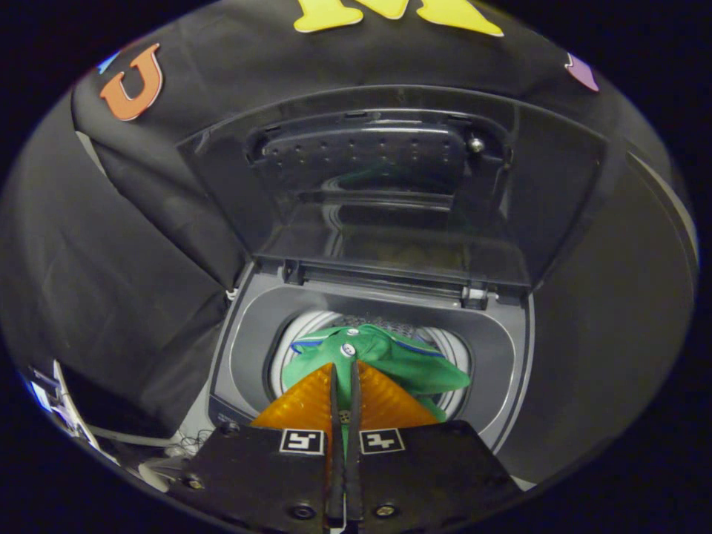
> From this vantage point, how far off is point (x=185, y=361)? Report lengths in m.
Looks like 0.925 m.
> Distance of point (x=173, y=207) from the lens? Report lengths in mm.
Somewhere near 618 mm.
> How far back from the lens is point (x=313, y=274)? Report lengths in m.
Roughly 0.261 m.
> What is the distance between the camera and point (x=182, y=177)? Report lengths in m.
Its depth is about 0.504 m.
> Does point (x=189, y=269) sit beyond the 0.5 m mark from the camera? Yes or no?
Yes.
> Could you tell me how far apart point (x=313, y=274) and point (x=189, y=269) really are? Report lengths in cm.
Best guess: 86.1 cm.
